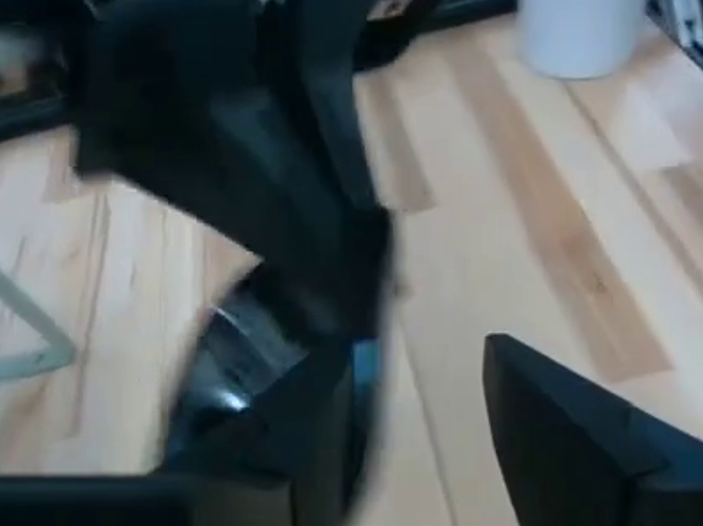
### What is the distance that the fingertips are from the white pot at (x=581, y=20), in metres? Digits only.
0.398

